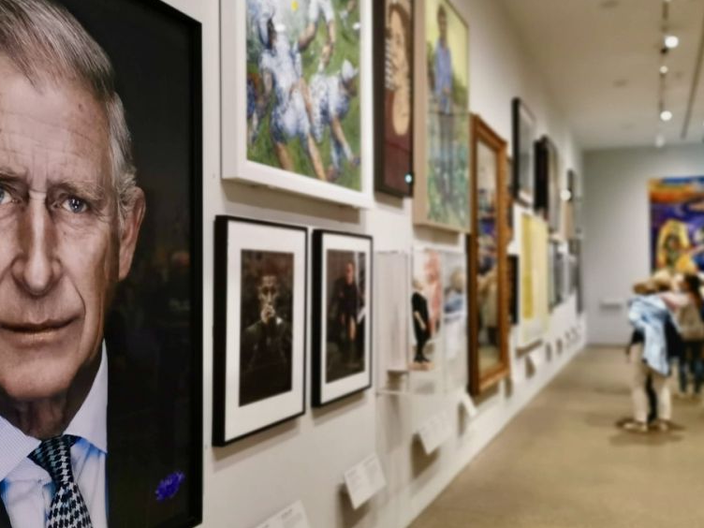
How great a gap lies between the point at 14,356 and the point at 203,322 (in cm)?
85

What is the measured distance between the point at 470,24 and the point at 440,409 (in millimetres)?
3822

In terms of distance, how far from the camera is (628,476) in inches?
237

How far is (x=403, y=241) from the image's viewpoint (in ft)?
15.1

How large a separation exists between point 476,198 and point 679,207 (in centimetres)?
1426

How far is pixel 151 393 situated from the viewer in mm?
2157

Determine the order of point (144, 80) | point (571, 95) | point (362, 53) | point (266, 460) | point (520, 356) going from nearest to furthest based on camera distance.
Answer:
point (144, 80), point (266, 460), point (362, 53), point (520, 356), point (571, 95)

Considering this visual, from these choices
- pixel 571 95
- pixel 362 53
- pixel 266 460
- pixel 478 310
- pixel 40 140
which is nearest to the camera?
pixel 40 140

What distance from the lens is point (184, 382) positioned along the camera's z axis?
232cm

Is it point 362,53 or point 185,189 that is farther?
point 362,53

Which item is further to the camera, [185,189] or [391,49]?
[391,49]

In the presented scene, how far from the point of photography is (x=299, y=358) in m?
3.11

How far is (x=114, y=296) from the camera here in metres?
2.00

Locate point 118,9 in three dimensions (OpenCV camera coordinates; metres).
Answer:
(-0.71, -0.78, 2.03)

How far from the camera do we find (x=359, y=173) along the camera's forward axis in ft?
12.2

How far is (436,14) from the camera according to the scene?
5257 millimetres

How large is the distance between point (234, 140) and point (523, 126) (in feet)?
23.6

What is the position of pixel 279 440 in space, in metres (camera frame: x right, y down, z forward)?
(-0.33, 0.79, 3.01)

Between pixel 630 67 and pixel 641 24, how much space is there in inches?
85.5

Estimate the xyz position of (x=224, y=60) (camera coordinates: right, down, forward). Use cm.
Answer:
(-49, -78, 256)

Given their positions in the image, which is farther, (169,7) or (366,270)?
(366,270)

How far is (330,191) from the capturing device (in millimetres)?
3328

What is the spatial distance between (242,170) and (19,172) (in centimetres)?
100
